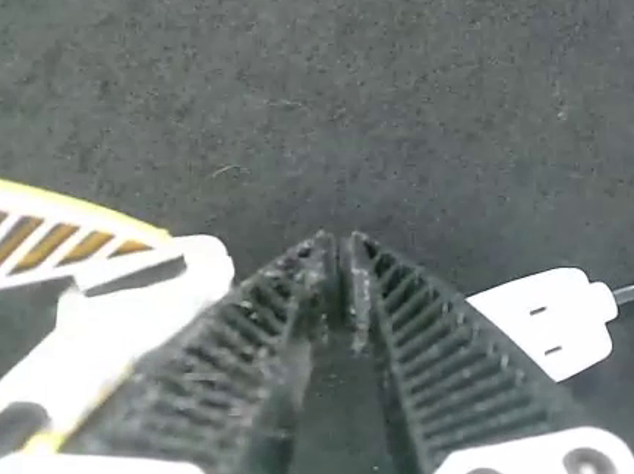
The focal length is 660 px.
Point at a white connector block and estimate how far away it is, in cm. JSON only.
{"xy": [554, 312], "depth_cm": 19.5}
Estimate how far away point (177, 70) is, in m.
0.215
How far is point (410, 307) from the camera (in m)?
0.106
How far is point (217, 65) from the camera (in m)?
0.216
